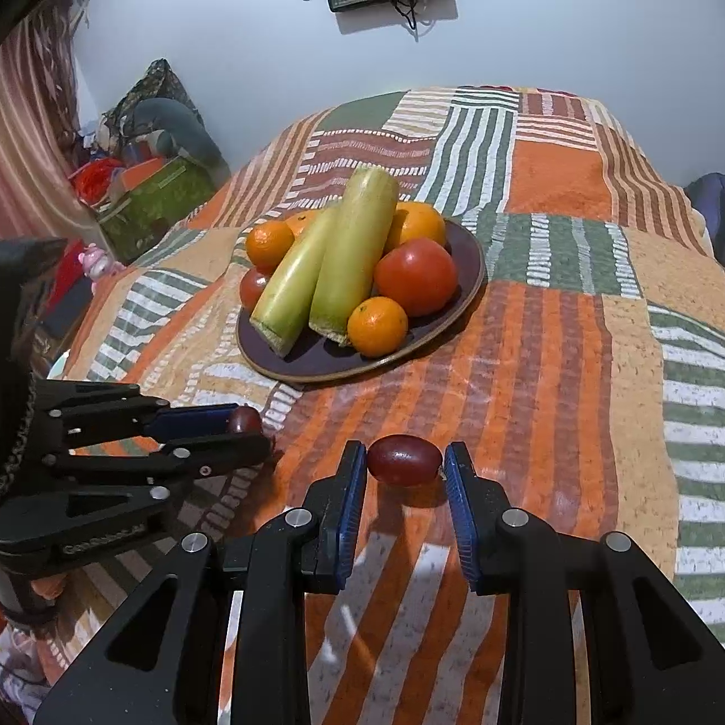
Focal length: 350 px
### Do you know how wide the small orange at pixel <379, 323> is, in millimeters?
34 millimeters

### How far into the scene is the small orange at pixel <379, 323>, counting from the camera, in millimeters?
181 millimeters

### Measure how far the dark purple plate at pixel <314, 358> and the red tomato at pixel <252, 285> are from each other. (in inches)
3.1 inches

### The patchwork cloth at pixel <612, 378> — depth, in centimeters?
16.3 centimeters

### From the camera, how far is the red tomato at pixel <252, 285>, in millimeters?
234 millimeters

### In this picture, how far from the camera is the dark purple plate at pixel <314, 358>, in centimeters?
21.8 centimeters

